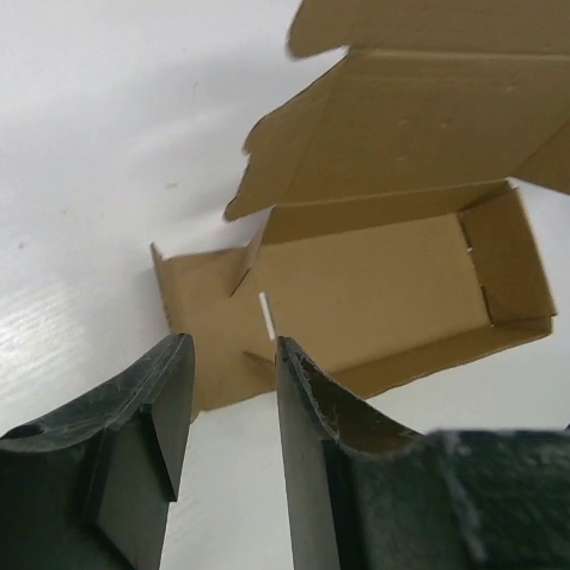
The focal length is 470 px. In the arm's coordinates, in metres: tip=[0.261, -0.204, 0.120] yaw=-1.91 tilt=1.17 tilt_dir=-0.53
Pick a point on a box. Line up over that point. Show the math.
Box: at (386, 281)
Spot straight below the gripper: (152, 367)
Gap right in the picture ≈ 0.161 m
Gap up in the picture ≈ 0.066 m
Picture right, in the arm's axes = (cos(yaw), sin(yaw)) = (cos(-1.91), sin(-1.91)) = (-0.333, -0.943)
Picture up, in the arm's axes = (-sin(yaw), cos(yaw)) = (0.943, -0.333)
Move = gap right · picture right + gap up · picture up = 0.161 · (-0.333, -0.943) + 0.066 · (0.943, -0.333) = (0.009, -0.174) m
Goal = tip + move = (0.261, -0.204) + (0.009, -0.174) = (0.270, -0.378) m
Distance to move = √(0.009² + (-0.174)²) = 0.174 m
Lined up already (within 0.02 m)? 0.174 ≥ 0.02, so no
